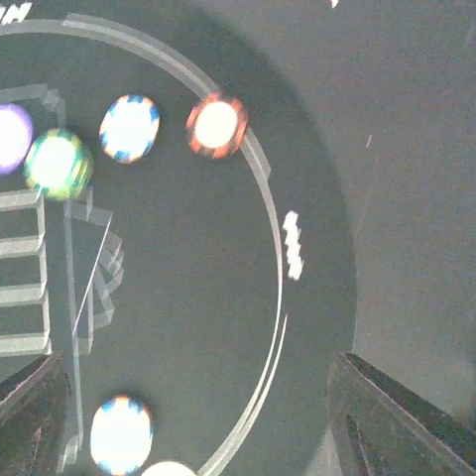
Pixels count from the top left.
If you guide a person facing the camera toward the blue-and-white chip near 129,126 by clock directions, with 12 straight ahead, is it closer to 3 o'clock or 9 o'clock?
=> 3 o'clock.
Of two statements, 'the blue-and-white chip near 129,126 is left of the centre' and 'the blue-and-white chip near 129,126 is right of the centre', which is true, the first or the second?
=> The first.
